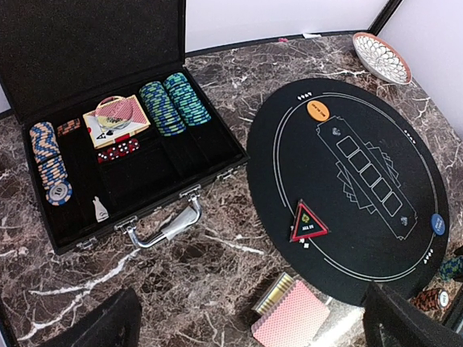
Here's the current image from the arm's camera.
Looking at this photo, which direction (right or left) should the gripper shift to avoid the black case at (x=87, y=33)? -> right
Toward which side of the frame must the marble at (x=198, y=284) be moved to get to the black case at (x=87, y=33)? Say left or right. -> left
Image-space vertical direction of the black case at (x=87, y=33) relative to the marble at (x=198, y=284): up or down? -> up
